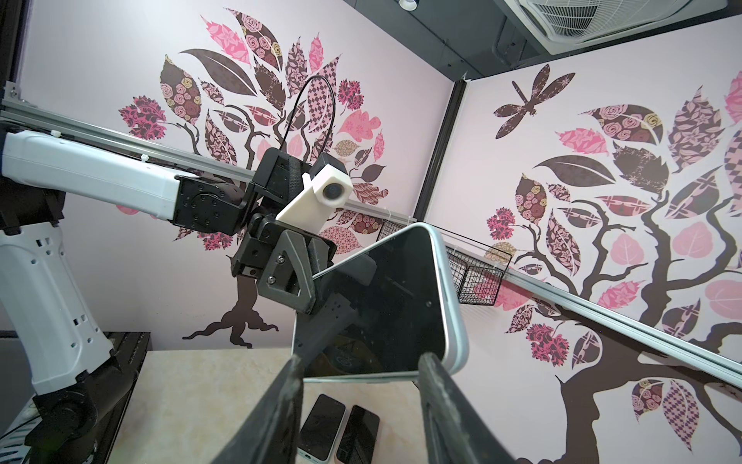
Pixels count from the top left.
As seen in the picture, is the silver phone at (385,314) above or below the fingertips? above
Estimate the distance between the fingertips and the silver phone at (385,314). 5.5 cm
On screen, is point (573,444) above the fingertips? no
